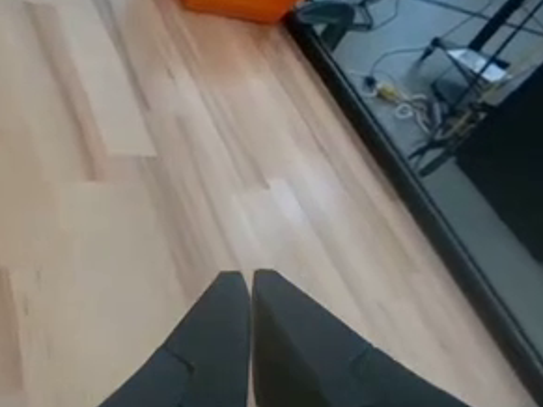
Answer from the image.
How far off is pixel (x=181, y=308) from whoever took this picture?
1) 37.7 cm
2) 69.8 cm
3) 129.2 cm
1
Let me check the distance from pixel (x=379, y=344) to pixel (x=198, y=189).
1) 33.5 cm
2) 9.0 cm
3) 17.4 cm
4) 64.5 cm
3
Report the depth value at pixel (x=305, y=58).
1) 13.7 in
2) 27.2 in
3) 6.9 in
2
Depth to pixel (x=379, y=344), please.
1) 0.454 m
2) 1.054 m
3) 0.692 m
1
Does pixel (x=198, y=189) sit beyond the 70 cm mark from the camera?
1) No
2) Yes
1
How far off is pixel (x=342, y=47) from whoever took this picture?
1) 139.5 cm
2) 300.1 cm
2
